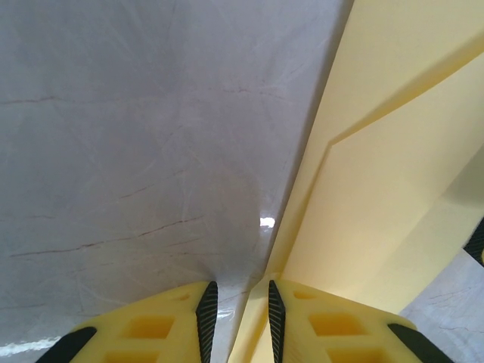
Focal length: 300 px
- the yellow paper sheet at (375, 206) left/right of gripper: right
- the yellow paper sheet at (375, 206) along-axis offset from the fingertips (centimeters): 1.7
